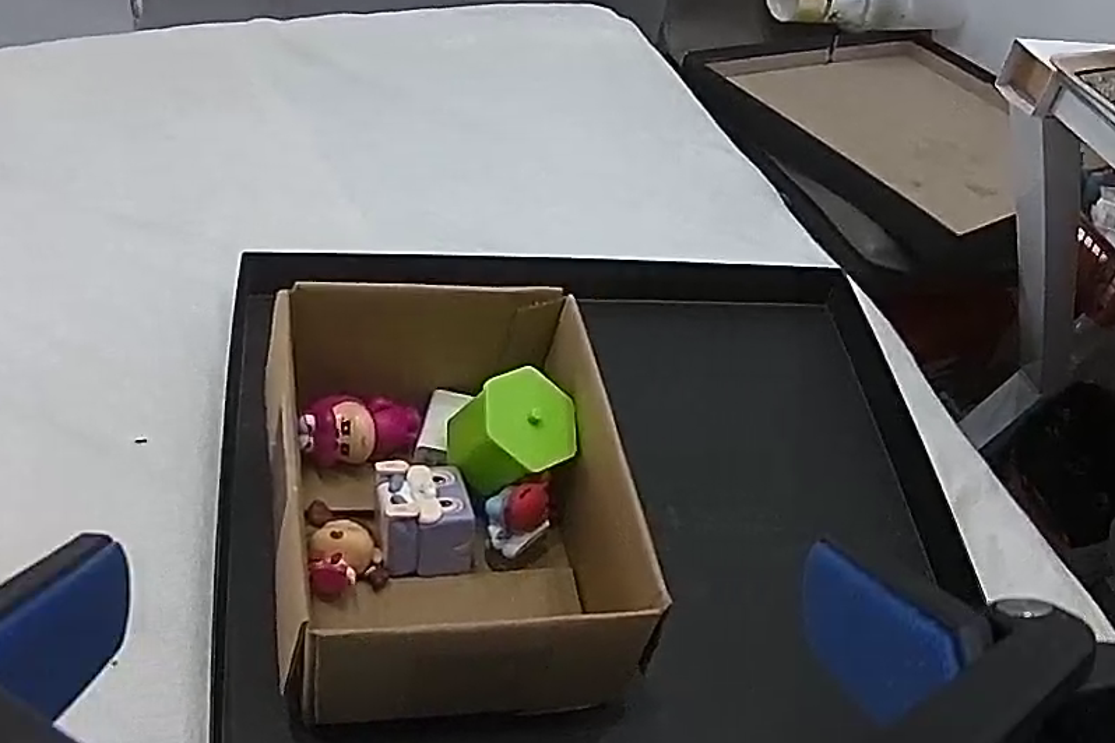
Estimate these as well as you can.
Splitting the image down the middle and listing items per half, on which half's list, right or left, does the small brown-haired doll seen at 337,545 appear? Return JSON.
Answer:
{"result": "left"}
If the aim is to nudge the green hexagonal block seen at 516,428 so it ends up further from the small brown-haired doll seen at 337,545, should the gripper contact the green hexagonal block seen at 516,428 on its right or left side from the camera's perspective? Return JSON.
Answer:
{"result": "left"}
